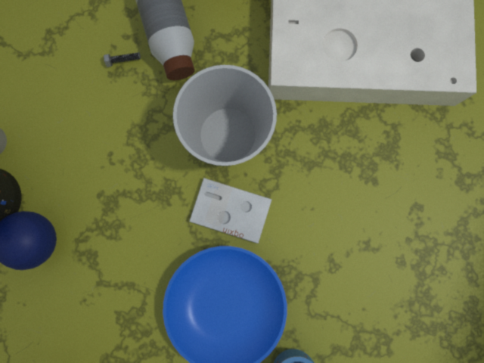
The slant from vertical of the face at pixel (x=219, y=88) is 10 deg.
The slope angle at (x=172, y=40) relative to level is 27 deg.
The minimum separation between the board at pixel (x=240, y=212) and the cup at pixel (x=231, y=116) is 2 cm.
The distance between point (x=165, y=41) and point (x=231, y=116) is 10 cm.
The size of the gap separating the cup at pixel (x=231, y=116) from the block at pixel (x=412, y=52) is 2 cm.
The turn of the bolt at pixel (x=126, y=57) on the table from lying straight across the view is 9 deg.
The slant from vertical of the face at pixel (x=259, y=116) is 10 deg.
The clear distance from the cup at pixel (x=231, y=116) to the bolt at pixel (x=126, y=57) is 9 cm.
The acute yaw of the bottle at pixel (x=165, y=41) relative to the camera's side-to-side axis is 73 deg.
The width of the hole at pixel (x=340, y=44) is 3 cm.
